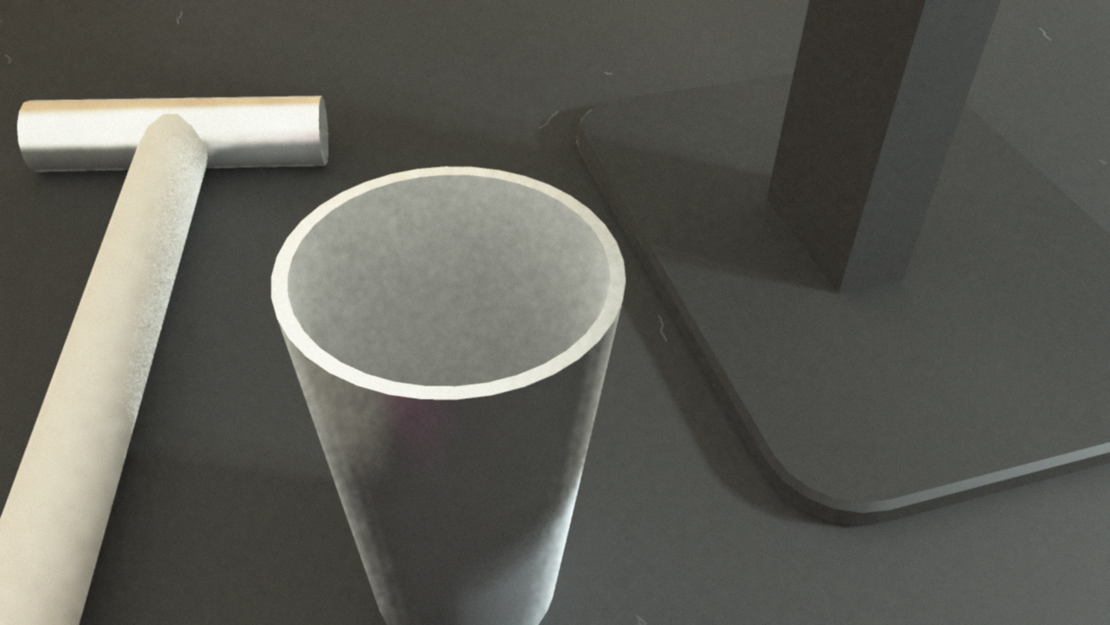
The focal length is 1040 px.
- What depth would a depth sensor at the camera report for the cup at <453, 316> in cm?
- 24.9 cm
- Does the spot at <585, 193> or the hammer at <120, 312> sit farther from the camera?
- the spot at <585, 193>
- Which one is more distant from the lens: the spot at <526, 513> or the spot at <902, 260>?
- the spot at <902, 260>
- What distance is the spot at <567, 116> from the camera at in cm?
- 44.4 cm
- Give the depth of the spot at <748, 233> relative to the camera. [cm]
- 37.3 cm
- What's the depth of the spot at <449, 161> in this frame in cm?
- 41.7 cm
